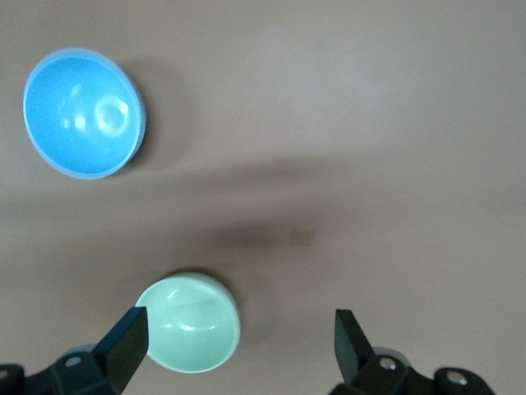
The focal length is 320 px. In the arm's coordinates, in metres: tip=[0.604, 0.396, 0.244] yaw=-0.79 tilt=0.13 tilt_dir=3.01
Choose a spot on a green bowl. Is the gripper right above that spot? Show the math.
Green bowl: at (194, 325)
Spot straight below the gripper: (274, 208)
Gap right in the picture ~ -0.110 m
Gap up in the picture ~ -0.163 m
Picture right, in the arm's axes = (cos(yaw), sin(yaw)) = (cos(-0.79), sin(-0.79)) = (0.704, -0.710)
Picture up, in the arm's axes = (-sin(yaw), cos(yaw)) = (0.710, 0.704)
Move = gap right * picture right + gap up * picture up = -0.110 * (0.704, -0.710) + (-0.163) * (0.710, 0.704) = (-0.193, -0.037) m
Target = tip + move = (0.604, 0.396) + (-0.193, -0.037) = (0.411, 0.359) m
Distance to move = sqrt((-0.193)**2 + (-0.037)**2) = 0.197 m
Lined up (within 0.02 m)? 0.197 >= 0.02, so no
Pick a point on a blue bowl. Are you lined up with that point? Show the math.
Blue bowl: at (85, 114)
Spot straight below the gripper: (274, 208)
Gap right in the picture ~ -0.230 m
Gap up in the picture ~ 0.118 m
Picture right, in the arm's axes = (cos(yaw), sin(yaw)) = (cos(-0.79), sin(-0.79)) = (0.704, -0.710)
Picture up, in the arm's axes = (-sin(yaw), cos(yaw)) = (0.710, 0.704)
Move = gap right * picture right + gap up * picture up = -0.230 * (0.704, -0.710) + 0.118 * (0.710, 0.704) = (-0.078, 0.246) m
Target = tip + move = (0.604, 0.396) + (-0.078, 0.246) = (0.526, 0.642) m
Distance to move = sqrt((-0.078)**2 + 0.246**2) = 0.258 m
Lined up (within 0.02 m)? 0.258 >= 0.02, so no
